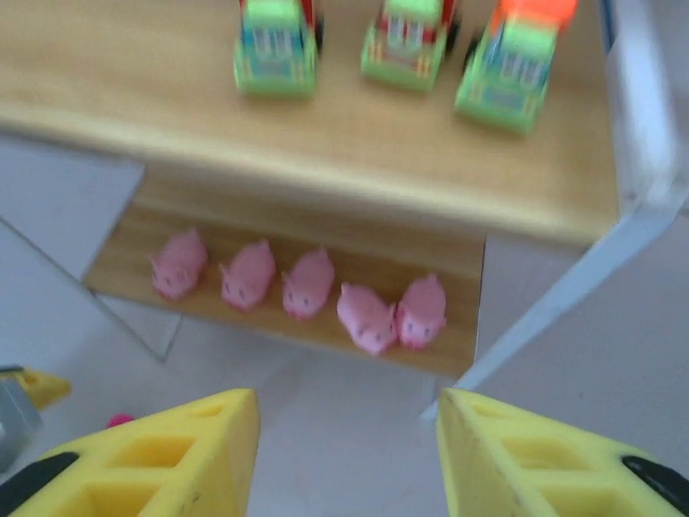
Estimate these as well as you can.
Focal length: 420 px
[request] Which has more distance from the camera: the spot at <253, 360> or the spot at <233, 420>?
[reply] the spot at <253, 360>
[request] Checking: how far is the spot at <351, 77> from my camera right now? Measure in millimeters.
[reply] 168 millimeters
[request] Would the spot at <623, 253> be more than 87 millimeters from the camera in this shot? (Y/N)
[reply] Y
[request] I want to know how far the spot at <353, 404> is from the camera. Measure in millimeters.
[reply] 428 millimeters
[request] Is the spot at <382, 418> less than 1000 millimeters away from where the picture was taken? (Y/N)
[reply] Y
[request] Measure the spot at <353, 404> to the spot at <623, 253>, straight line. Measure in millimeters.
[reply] 341 millimeters
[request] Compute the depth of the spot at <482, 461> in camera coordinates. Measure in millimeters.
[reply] 64 millimeters
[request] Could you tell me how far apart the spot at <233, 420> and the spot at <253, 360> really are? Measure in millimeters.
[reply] 387 millimeters
